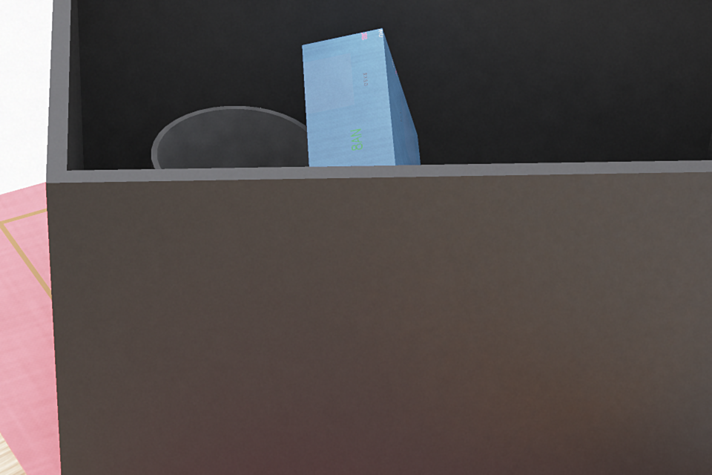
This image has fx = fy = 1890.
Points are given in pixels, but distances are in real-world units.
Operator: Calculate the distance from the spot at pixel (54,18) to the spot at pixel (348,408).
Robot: 22.4 cm.
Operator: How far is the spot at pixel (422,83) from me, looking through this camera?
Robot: 105.7 cm.
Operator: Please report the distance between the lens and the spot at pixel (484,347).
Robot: 84.5 cm.
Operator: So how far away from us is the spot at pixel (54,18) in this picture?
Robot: 86.7 cm.
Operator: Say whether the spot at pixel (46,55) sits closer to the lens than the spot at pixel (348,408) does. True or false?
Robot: False.
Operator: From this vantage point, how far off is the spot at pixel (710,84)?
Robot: 107.9 cm.
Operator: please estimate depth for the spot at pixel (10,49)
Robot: 282.1 cm.
